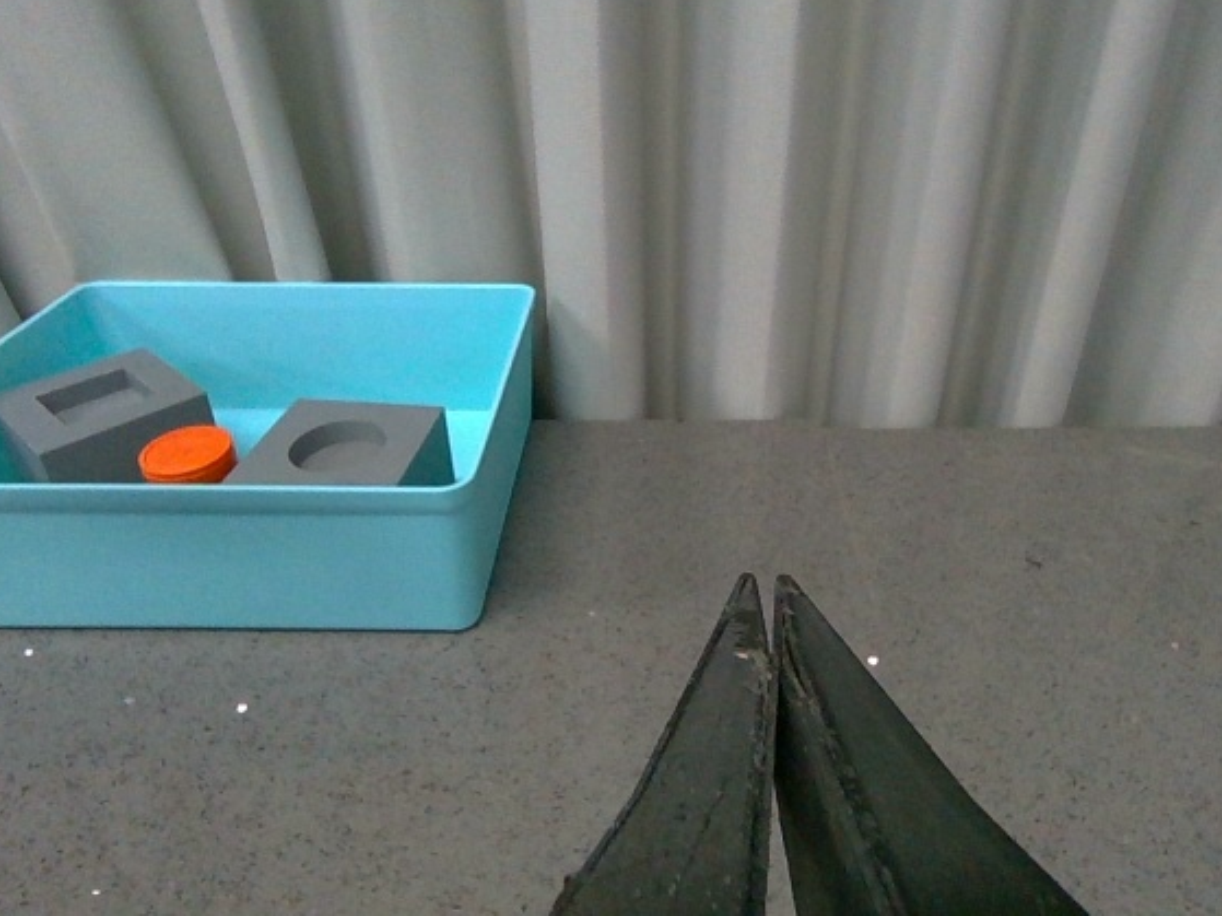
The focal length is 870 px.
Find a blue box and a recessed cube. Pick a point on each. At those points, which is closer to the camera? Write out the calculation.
Blue box: pixel (112, 554), depth ≈ 42.4 cm
Recessed cube: pixel (326, 444), depth ≈ 48.8 cm
Compare the depths: 42.4 < 48.8
Closer to the camera: blue box
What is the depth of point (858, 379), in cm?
66.5
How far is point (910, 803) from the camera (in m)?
0.07
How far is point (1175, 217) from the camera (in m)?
0.60
